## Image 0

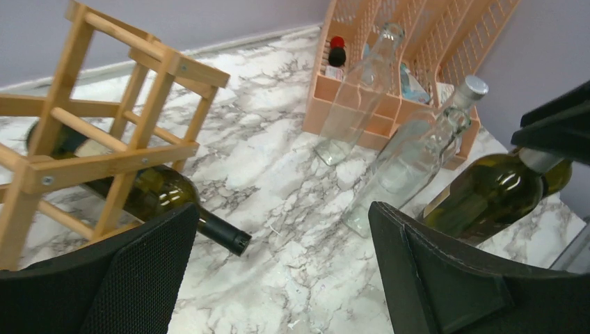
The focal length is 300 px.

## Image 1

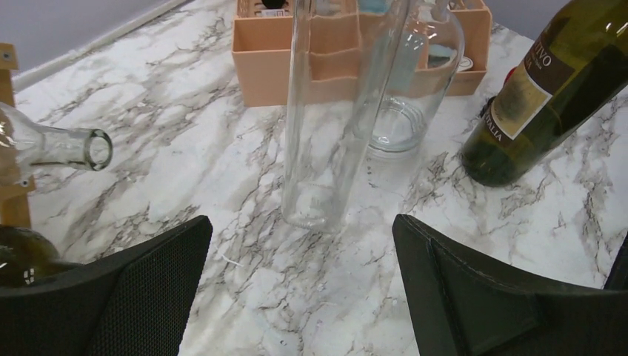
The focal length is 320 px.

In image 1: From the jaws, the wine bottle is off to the right as seen in the photo.
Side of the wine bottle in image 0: right.
